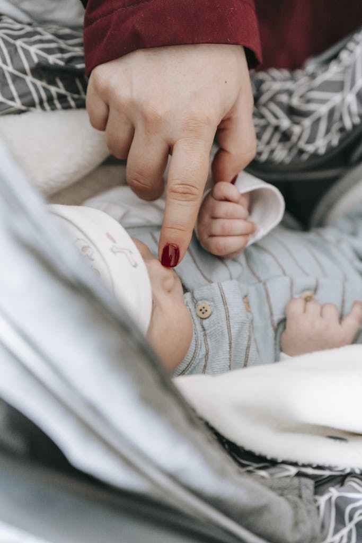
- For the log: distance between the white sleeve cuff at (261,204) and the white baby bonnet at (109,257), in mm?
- 202 mm
